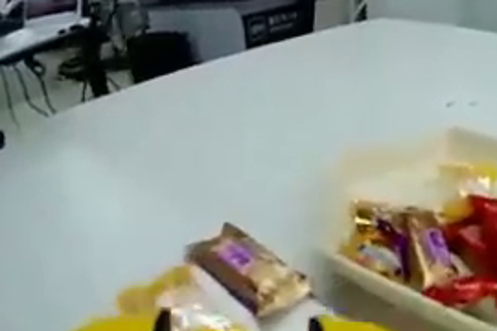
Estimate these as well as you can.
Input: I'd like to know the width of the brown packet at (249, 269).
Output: 3.6 cm
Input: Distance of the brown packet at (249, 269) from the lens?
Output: 21.7 cm
